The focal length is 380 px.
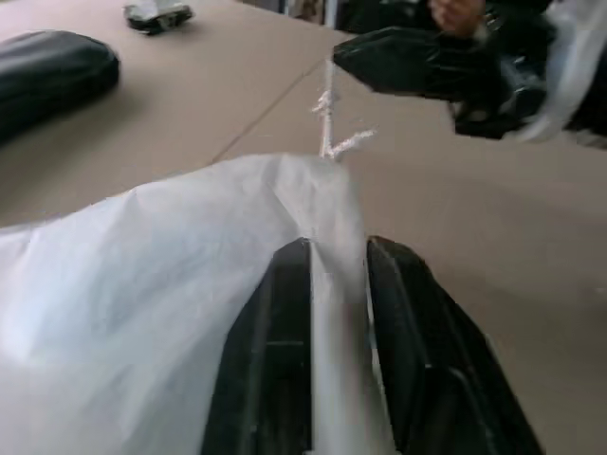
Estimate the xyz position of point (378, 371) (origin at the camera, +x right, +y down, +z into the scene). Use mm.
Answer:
(15, 29, 75)

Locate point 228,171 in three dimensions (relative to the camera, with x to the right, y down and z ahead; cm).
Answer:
(-2.6, -2.0, 13.1)

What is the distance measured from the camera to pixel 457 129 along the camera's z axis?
0.625ft

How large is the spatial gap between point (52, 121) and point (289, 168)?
0.982 ft

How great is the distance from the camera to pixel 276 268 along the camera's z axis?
0.245ft

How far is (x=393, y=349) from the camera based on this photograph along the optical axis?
0.07 meters

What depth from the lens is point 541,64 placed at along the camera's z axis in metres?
0.16

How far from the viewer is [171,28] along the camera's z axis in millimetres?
508

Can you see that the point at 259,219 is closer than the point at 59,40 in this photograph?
Yes

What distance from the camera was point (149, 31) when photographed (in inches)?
18.80

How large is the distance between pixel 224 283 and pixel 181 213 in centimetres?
2.7

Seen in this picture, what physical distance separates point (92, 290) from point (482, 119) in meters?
0.18

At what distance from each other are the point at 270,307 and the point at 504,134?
0.17 meters

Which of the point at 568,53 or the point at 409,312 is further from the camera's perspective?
the point at 568,53

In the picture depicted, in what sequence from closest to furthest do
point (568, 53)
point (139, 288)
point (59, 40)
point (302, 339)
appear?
point (302, 339) < point (139, 288) < point (568, 53) < point (59, 40)

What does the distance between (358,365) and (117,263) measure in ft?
0.22

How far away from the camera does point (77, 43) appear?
1.157ft

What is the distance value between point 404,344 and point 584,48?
0.16 meters

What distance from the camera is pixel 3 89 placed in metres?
0.28

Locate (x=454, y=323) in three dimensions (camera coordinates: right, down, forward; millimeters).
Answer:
(26, 17, 65)

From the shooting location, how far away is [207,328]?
8.9cm

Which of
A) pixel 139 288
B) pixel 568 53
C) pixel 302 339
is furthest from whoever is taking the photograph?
pixel 568 53
